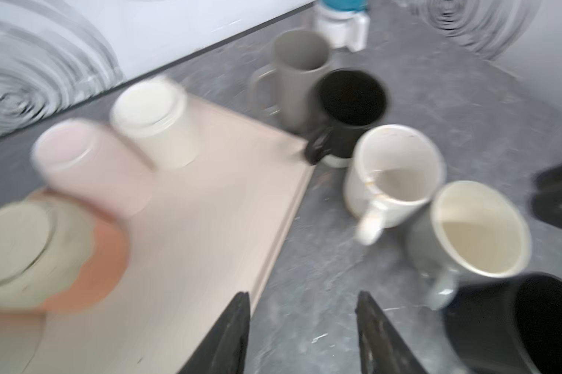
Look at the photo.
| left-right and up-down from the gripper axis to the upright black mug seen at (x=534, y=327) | 22.3 cm right and 15.2 cm down |
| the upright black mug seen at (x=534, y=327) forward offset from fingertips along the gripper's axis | 8.1 cm |
